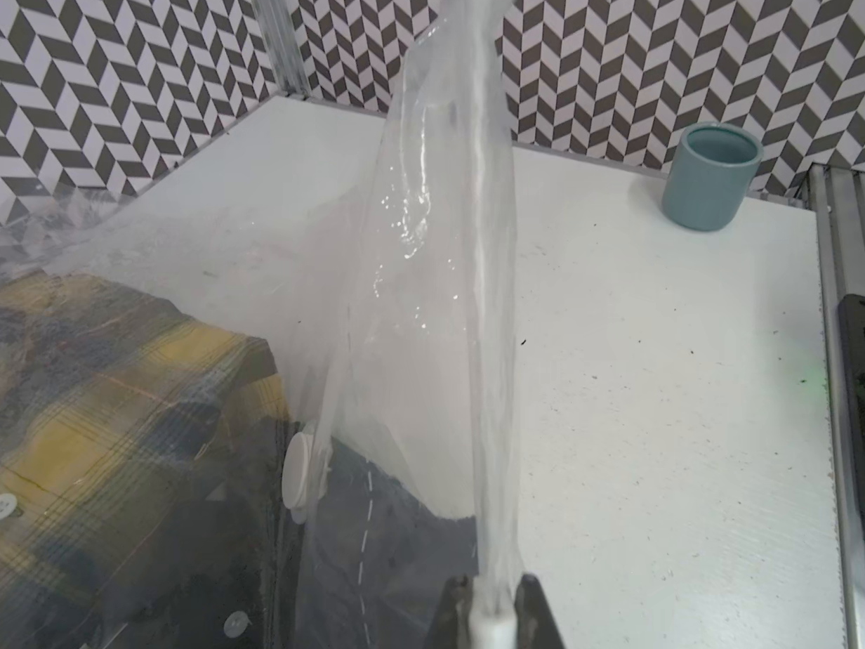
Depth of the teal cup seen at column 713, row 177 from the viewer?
43.0 centimetres
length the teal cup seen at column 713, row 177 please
10.1 centimetres
